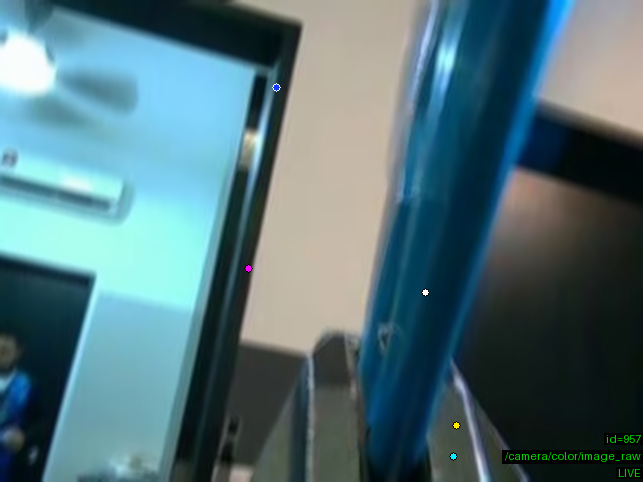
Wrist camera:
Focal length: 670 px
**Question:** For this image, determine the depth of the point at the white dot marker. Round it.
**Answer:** 0.06 m from the camera.

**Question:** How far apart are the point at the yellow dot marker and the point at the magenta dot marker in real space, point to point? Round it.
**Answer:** My estimate is 1.17 m.

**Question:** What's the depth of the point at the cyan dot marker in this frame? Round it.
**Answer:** 0.07 m or so.

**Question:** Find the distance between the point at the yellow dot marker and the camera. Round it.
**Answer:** 0.08 m or so.

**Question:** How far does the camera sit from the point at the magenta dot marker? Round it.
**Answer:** Depth: 1.24 m.

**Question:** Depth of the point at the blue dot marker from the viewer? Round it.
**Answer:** Looks like 1.35 m.

